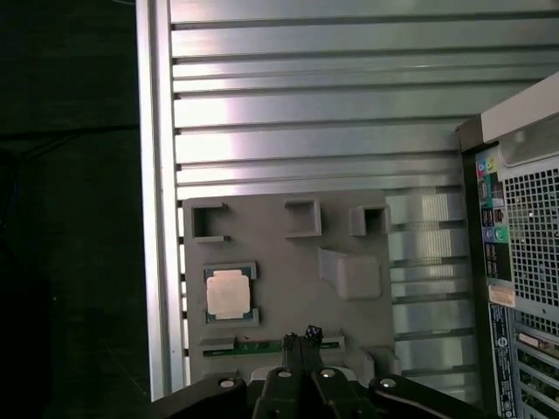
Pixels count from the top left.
Depth check: which is nearer the camera, the slatted table at (289, 113) or the case at (516, 262)?
A. the slatted table
B. the case
B
Looking at this photo, what's the depth of the cpu at (227, 292)?
A. 0.101 meters
B. 0.054 meters
C. 0.351 meters
D. 0.188 meters
C
What's the range from the camera to the grey block at (280, 262)?
A. 0.744 meters
B. 0.369 meters
B
Estimate the camera's range to the green strip at (252, 346).
A. 1.671 meters
B. 3.642 meters
C. 0.767 meters
D. 0.352 meters
D
